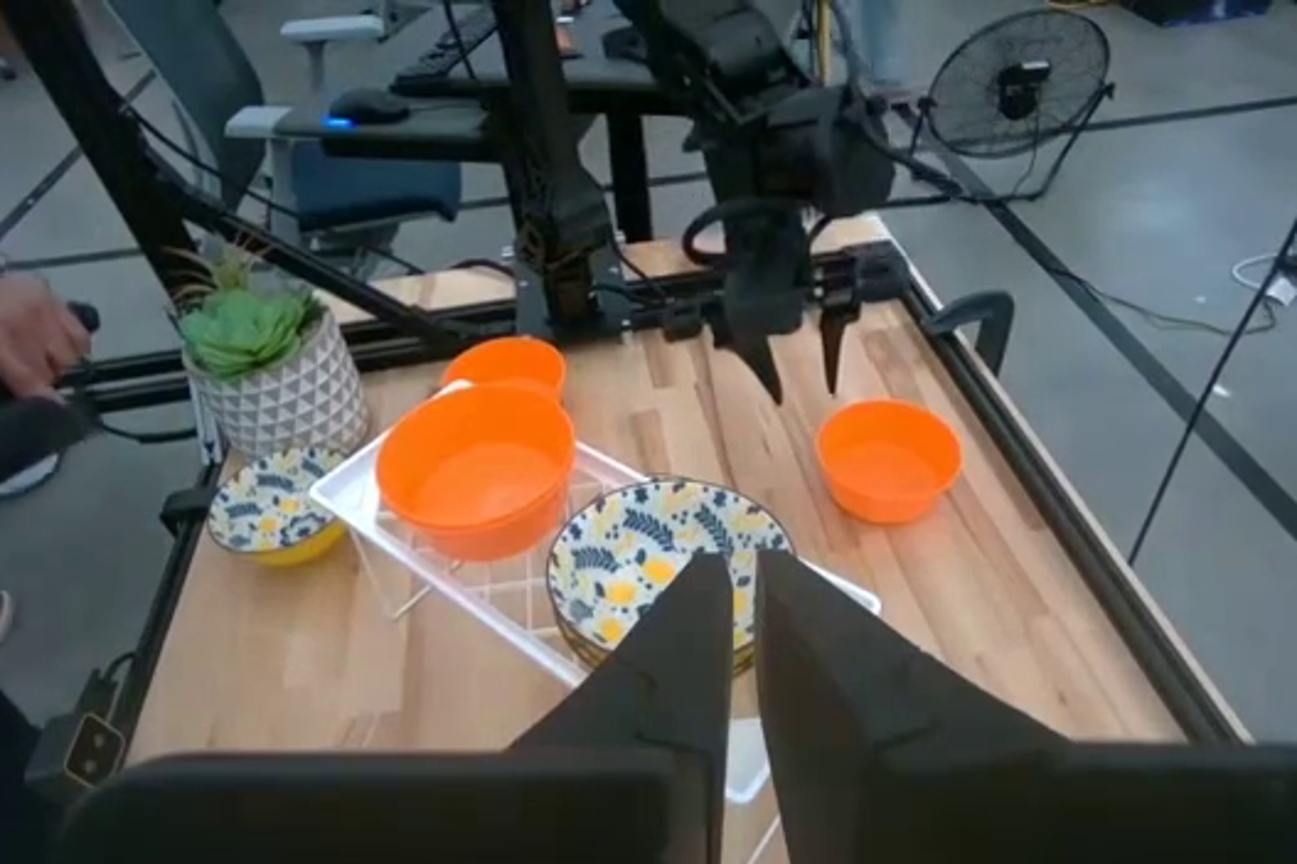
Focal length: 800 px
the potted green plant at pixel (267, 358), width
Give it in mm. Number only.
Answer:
129
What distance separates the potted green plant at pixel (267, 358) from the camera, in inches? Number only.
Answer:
27
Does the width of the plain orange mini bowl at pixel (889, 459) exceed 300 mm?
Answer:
no
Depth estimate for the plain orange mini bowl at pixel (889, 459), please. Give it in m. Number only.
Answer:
0.72
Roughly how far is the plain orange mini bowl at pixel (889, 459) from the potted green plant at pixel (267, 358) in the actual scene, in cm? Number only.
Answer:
55
